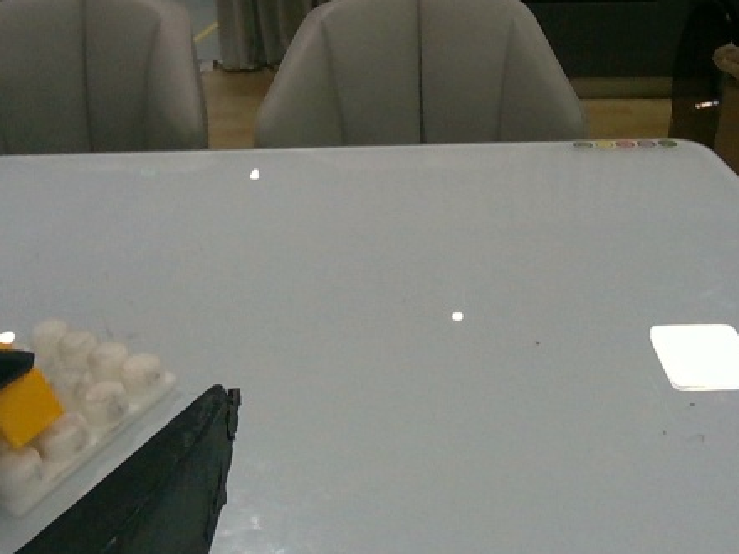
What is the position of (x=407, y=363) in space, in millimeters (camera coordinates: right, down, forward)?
(30, 67, 523)

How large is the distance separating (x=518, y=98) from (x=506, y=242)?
1.089 ft

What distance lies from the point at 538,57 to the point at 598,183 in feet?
0.757

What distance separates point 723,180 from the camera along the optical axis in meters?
0.771

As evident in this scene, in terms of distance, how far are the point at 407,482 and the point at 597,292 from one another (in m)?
0.269

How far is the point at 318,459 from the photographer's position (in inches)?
17.57

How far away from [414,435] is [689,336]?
24.7 cm

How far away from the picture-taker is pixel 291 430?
18.52 inches

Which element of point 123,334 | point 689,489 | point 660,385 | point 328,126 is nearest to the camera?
point 689,489

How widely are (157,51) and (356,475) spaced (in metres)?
0.759

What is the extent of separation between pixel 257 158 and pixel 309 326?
400 mm

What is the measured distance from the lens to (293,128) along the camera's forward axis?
931 mm

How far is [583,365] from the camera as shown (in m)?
0.508

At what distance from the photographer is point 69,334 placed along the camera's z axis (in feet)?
1.624

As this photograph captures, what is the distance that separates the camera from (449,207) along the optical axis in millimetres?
753

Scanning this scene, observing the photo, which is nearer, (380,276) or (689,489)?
(689,489)

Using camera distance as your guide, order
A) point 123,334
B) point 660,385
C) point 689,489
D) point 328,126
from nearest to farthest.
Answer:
point 689,489
point 660,385
point 123,334
point 328,126

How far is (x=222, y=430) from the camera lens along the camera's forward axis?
0.100 metres

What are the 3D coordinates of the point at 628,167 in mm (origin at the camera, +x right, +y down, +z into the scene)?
(329, -139, 818)

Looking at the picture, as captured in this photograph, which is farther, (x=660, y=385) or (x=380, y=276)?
(x=380, y=276)

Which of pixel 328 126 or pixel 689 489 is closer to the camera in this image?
pixel 689 489

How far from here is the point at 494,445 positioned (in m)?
0.446

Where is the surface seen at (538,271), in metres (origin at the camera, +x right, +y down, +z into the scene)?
(0.161, -0.006, 0.625)
